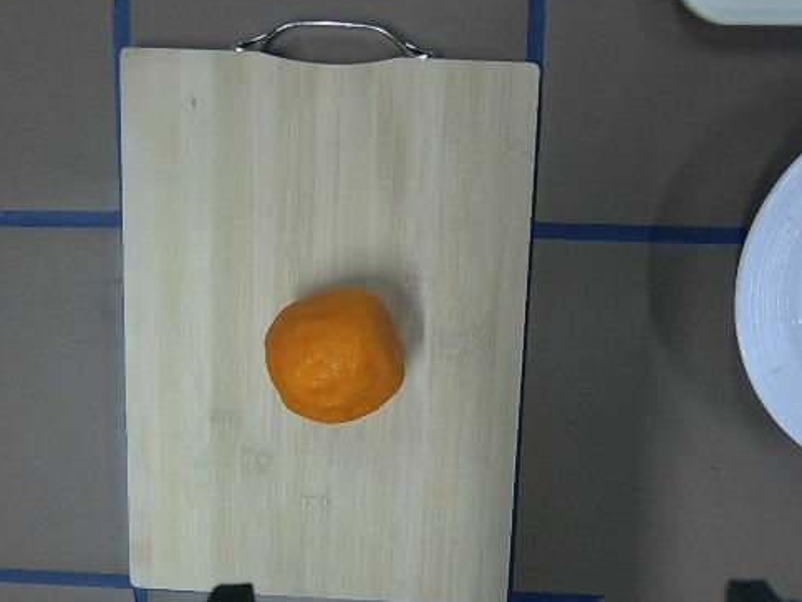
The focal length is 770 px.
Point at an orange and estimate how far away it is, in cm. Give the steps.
Position in the image: (332, 357)
Edge pixels: (274, 386), (395, 326)
Span in pixels = sqrt((395 - 274)^2 + (386 - 326)^2) = 135 px
Physical span: about 7.4 cm
Depth = focal length * physical span / span in pixels = 770 * 7.4 / 135 = 42.2 cm
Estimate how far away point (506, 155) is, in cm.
45.1
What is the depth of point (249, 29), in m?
0.451
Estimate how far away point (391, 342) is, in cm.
42.4
